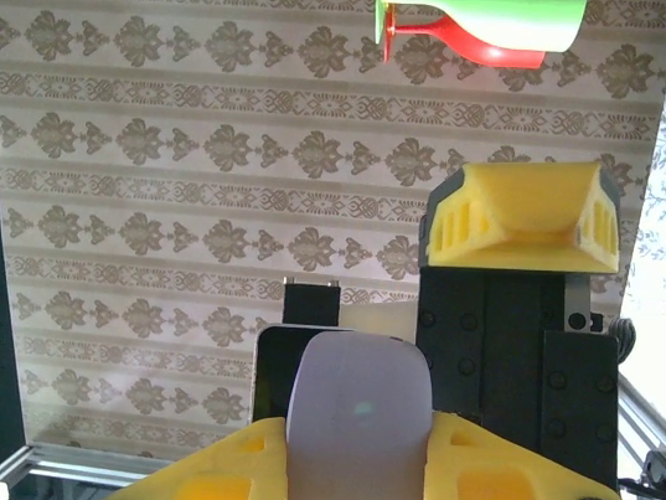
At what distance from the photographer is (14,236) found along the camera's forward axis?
0.802 m

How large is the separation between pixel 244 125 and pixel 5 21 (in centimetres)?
38.9

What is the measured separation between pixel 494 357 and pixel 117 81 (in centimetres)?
73.4

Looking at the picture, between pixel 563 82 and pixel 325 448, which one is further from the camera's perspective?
pixel 563 82

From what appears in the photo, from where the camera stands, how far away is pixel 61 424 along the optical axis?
0.872 metres

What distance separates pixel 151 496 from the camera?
6.8 cm

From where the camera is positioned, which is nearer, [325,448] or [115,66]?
[325,448]

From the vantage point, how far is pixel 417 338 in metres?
0.178

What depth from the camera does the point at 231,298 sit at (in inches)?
30.57

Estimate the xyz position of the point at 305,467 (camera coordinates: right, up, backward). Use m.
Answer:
(-0.004, -0.036, -0.079)

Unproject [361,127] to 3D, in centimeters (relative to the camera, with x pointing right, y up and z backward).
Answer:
(4.1, 17.6, -69.8)

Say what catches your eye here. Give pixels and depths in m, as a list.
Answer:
- lilac case (356, 441): 0.080 m

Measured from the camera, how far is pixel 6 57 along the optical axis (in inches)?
29.26

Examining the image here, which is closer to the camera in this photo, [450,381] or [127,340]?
[450,381]

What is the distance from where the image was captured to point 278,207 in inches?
29.00

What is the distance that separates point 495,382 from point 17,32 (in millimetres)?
856

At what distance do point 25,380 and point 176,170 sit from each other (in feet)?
1.578

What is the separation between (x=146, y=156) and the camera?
74.6cm
